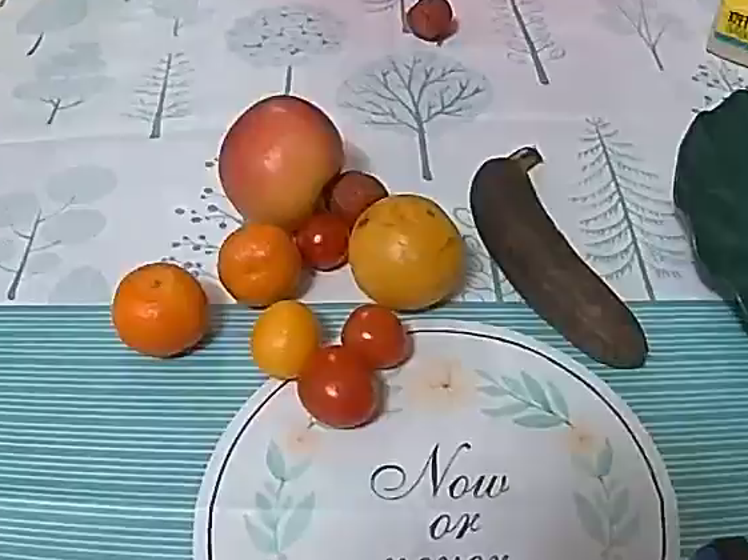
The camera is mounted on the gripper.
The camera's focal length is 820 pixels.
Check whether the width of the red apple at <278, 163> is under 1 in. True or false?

false

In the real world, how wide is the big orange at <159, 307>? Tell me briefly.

1.8 in or so.

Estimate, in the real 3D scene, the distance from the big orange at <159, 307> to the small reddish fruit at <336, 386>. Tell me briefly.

About 3.5 in.

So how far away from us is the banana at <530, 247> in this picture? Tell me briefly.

Estimated at 15.2 in.

